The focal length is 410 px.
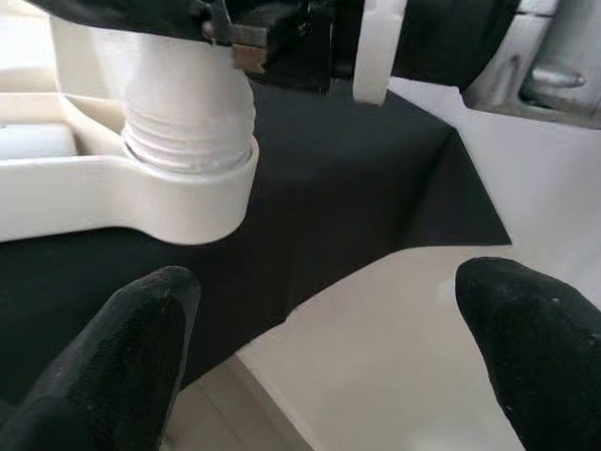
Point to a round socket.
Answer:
[192,195]

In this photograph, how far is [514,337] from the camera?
0.252 ft

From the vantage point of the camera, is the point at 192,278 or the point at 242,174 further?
the point at 242,174

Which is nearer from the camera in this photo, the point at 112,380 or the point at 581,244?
the point at 112,380

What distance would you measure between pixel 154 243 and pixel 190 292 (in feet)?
0.404

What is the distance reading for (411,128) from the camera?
13.24 inches

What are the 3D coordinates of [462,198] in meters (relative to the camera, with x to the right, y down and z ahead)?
(0.137, -0.022, 0.350)

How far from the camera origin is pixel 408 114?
1.152 ft

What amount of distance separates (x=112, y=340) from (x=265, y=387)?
83.0 centimetres

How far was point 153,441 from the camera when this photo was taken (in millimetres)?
73

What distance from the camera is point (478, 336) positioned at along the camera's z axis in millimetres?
89

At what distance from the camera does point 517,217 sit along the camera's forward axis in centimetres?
32.5

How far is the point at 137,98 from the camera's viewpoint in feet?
0.529

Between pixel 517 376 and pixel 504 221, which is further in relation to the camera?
pixel 504 221

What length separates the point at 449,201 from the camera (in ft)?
1.175

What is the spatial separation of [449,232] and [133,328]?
13.24 inches

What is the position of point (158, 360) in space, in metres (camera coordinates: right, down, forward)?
(-0.026, 0.025, 0.076)
